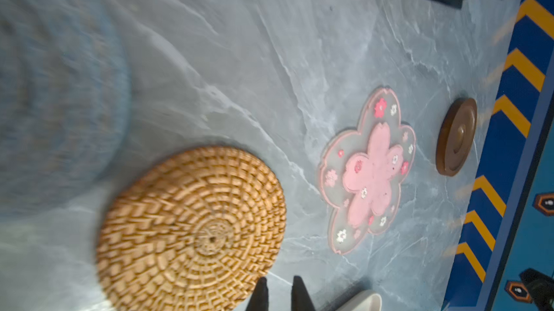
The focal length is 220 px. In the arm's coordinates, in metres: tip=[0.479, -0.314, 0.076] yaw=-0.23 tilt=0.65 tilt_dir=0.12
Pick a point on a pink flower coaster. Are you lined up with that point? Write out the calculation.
Pink flower coaster: pixel (369, 154)
Going straight down, the gripper lands at: (228, 233)
Gap right in the picture: about 0.145 m
Gap up in the picture: about 0.029 m
Picture right, in the arm's axes = (cos(yaw), sin(yaw)) = (cos(-0.23), sin(-0.23)) = (0.974, -0.228)
Picture up, in the arm's axes = (-sin(yaw), cos(yaw)) = (0.228, 0.974)
Move = gap right * picture right + gap up * picture up = 0.145 * (0.974, -0.228) + 0.029 * (0.228, 0.974) = (0.148, -0.005) m
New position = tip + move = (0.479, -0.314) + (0.148, -0.005) = (0.627, -0.319) m
Distance to move = sqrt(0.148^2 + (-0.005)^2) = 0.148 m
Lined up (within 0.02 m)? 0.148 >= 0.02, so no
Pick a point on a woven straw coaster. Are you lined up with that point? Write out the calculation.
Woven straw coaster: pixel (191, 238)
Going straight down, the gripper lands at: (228, 233)
Gap right in the picture: about -0.022 m
Gap up in the picture: about 0.004 m
Picture right, in the arm's axes = (cos(yaw), sin(yaw)) = (cos(-0.23), sin(-0.23)) = (0.974, -0.228)
Picture up, in the arm's axes = (-sin(yaw), cos(yaw)) = (0.228, 0.974)
Move = gap right * picture right + gap up * picture up = -0.022 * (0.974, -0.228) + 0.004 * (0.228, 0.974) = (-0.021, 0.009) m
New position = tip + move = (0.479, -0.314) + (-0.021, 0.009) = (0.458, -0.305) m
Distance to move = sqrt((-0.021)^2 + 0.009^2) = 0.023 m
Lined up (within 0.02 m)? 0.023 >= 0.02, so no
